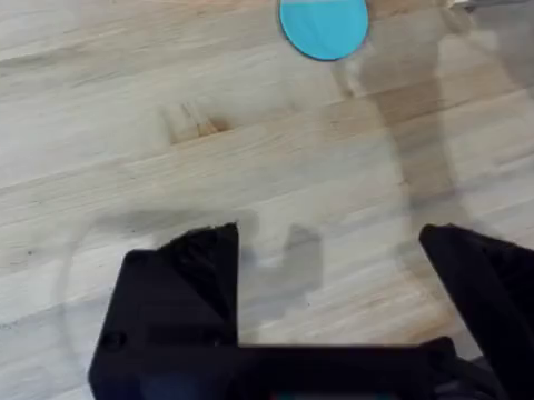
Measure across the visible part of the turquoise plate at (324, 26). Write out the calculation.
Real span: about 11.2 cm
Edges: (282, 31), (367, 31)
Span in the image = 367 - 282 = 85 px
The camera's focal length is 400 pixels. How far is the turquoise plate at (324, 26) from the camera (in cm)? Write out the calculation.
Distance = focal length * real span / span in the image = 400 * 11.2 / 85 = 52.7 cm
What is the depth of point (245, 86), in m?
0.490
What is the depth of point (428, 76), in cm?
53.1
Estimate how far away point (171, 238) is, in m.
0.460
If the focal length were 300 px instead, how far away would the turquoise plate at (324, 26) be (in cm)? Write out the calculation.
Distance = focal length * real span / span in the image = 300 * 11.2 / 85 = 39.5 cm
